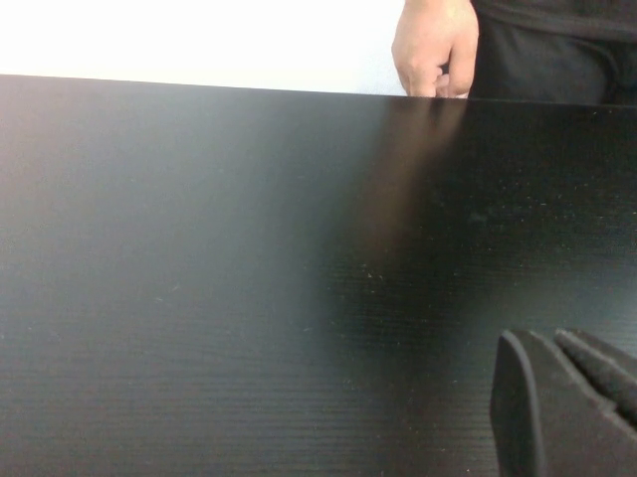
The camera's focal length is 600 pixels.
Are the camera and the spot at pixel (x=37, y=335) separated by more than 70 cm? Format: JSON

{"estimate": false}

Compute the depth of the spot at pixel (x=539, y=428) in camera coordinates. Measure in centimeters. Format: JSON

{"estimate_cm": 7.6}

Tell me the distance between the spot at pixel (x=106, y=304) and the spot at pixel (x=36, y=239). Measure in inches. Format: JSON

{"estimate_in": 3.0}

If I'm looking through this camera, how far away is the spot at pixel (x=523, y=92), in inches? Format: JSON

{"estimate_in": 22.4}

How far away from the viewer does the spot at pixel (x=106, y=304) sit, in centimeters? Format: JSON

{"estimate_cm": 31.9}

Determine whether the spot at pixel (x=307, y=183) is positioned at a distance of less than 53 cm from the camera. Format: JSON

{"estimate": true}

